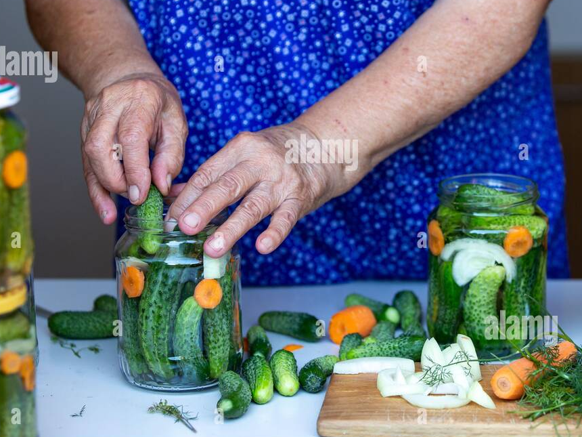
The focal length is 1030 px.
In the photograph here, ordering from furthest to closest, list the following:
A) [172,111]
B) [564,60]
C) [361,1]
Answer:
[564,60] > [361,1] > [172,111]

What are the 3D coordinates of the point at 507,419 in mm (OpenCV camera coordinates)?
(231, 214, 1101)

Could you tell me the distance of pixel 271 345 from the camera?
54.7 inches

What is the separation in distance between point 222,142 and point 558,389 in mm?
824

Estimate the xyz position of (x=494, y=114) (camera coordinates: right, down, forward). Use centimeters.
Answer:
(36, -19, 182)

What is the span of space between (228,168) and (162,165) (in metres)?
0.08

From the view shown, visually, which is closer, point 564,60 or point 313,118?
point 313,118

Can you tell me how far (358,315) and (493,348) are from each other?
0.21 m

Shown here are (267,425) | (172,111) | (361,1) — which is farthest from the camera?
(361,1)

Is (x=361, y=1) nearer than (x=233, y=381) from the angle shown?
No

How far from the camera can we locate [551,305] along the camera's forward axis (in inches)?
60.9

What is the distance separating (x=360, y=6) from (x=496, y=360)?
66 cm

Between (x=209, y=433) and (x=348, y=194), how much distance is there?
2.52 ft

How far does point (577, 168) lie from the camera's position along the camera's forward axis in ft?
11.3

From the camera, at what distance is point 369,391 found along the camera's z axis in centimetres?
118

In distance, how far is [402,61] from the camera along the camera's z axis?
58.4 inches

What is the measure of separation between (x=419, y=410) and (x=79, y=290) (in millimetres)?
743

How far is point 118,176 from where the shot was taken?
1.28 meters

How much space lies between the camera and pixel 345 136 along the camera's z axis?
1.45m

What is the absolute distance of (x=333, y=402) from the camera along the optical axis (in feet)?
3.77

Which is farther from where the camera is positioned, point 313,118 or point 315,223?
point 315,223

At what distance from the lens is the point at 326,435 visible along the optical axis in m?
1.11

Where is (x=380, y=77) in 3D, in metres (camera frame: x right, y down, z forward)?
(0.13, -0.20, 1.48)
